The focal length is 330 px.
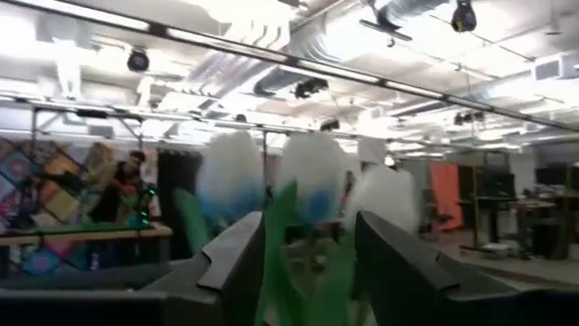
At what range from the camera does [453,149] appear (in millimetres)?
5306

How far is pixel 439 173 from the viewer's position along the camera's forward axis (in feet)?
17.264

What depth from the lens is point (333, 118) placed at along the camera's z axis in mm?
5455

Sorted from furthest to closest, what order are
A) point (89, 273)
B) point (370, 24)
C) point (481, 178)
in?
point (481, 178) → point (370, 24) → point (89, 273)

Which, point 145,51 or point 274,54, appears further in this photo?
point 145,51

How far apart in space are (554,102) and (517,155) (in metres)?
0.937

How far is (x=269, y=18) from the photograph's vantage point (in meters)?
3.059

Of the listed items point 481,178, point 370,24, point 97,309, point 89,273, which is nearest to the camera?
point 97,309

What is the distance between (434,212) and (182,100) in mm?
4383

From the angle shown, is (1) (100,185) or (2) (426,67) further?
(2) (426,67)

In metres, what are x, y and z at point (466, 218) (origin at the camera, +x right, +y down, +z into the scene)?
(2.773, 0.866, 5.082)

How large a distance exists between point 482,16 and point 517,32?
571 mm

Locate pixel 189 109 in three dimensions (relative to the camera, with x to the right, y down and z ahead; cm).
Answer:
(-160.3, -85.1, 520.6)

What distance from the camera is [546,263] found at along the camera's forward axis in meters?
4.305

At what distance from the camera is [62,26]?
3459 mm

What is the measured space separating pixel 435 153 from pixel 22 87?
6.279 meters

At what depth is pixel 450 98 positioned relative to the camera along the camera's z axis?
4.653 m

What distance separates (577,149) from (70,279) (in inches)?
263.50

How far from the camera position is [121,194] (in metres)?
2.769

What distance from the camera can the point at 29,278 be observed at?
2.330 metres

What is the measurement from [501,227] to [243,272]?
585.1cm

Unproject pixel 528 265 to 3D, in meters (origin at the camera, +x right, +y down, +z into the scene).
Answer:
(3.131, 1.340, 4.222)

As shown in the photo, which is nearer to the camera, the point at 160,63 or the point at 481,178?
the point at 160,63
